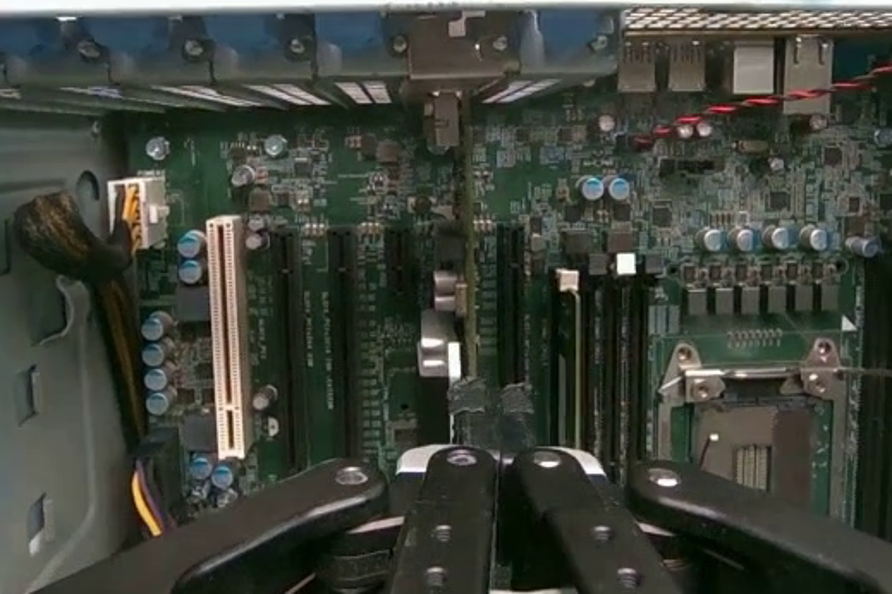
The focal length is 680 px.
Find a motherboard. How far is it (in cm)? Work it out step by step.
Position in the image: (549, 273)
Opposite edges: (135, 277), (864, 281)
Size in the image = sqrt((864 - 135)^2 + (281 - 277)^2) = 729 px
Real size ≈ 27.7 cm
Distance from the camera = focal length * real size / size in the image = 680 * 27.7 / 729 = 25.8 cm
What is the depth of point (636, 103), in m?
0.249
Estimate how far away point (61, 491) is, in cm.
20.5
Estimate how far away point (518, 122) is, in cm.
24.9
